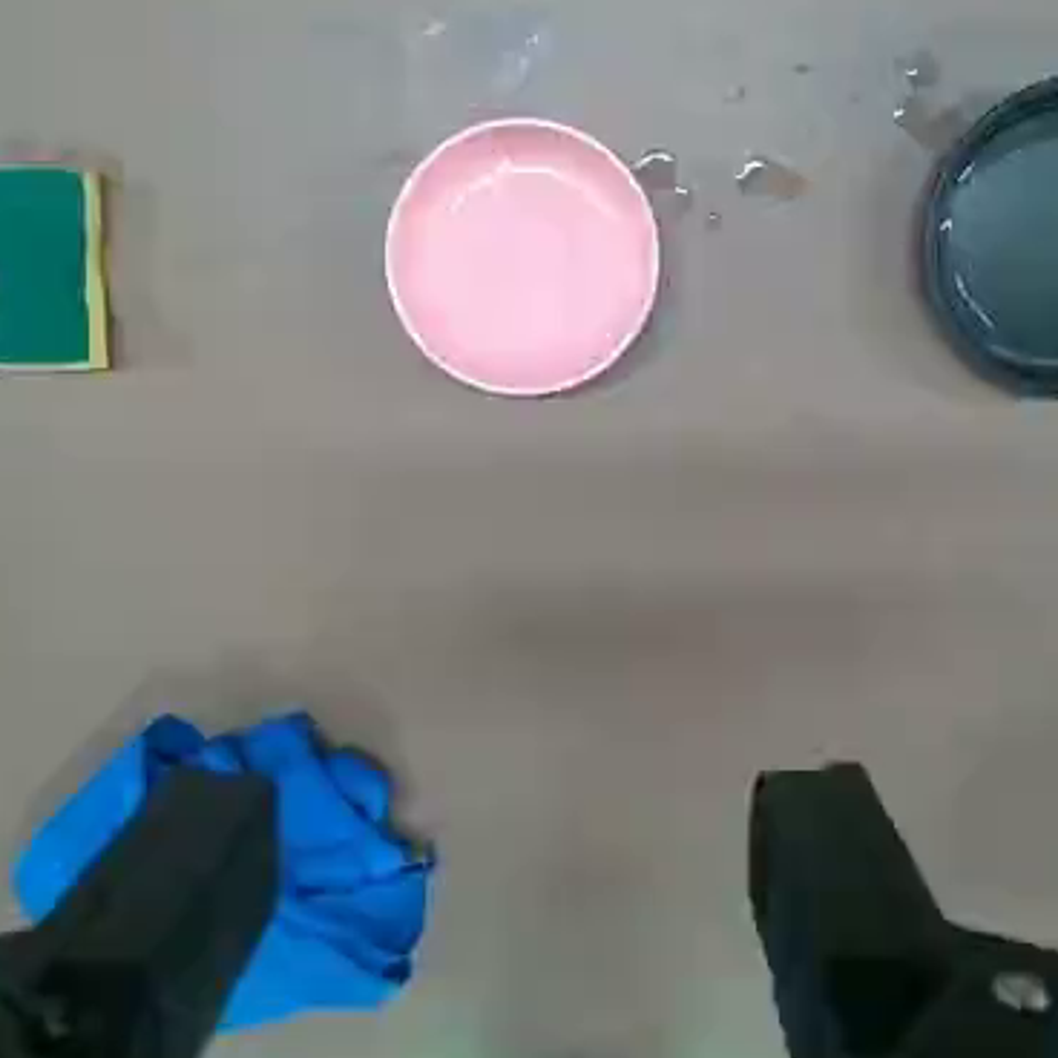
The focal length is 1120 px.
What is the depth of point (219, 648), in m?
0.65
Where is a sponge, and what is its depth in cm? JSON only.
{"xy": [33, 268], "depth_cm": 58.6}
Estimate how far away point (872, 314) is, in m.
0.60
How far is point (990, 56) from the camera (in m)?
0.58
